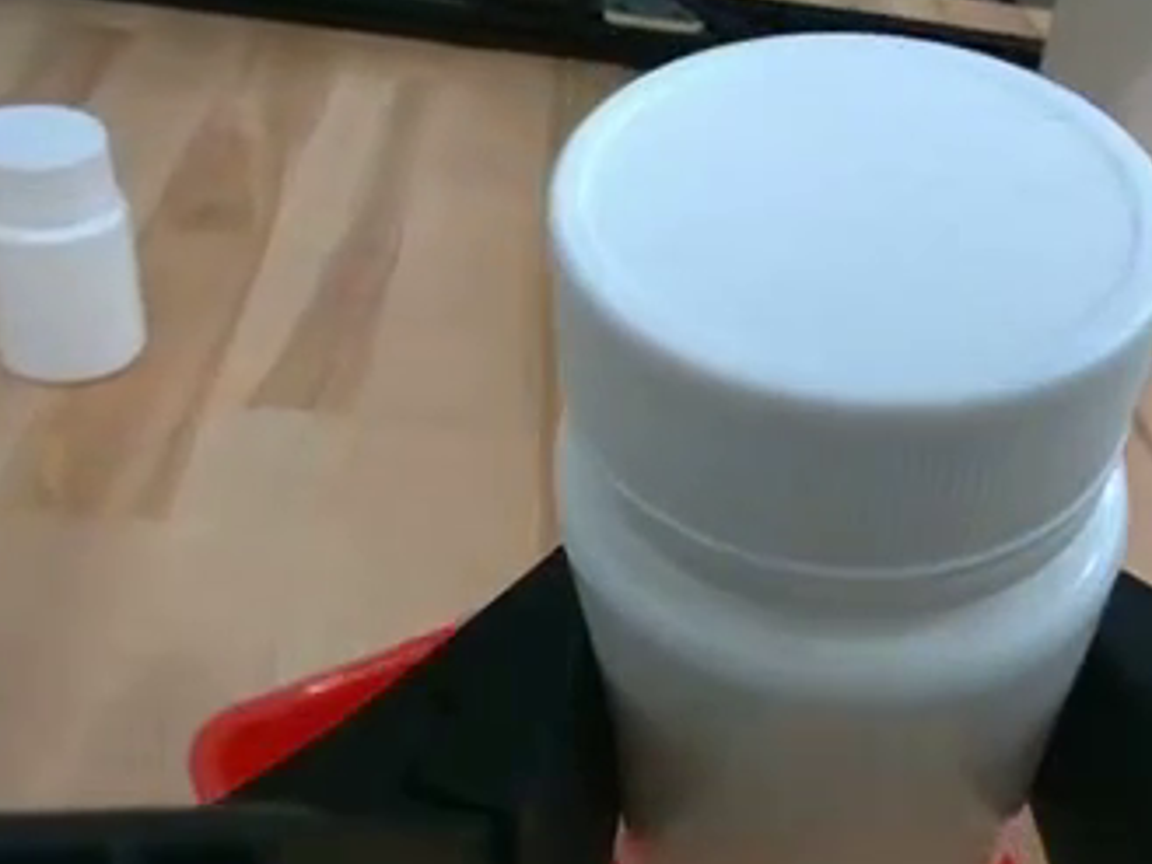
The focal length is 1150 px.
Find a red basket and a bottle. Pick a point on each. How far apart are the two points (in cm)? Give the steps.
Red basket: at (264, 729), depth ≈ 19.4 cm
Bottle: at (47, 211), depth ≈ 29.7 cm
Difference in the image plane ≈ 14.4 cm
Depth difference = 29.7 - 19.4 = 10.3 cm
Straight-line distance = √(difference in the image plane² + depth difference²) = √(14.4² + 10.3²) = 17.7 cm
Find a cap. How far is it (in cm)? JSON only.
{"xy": [863, 222], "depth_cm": 6.0}
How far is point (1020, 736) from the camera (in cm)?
7.5
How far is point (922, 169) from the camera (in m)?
0.063
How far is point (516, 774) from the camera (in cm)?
6.3
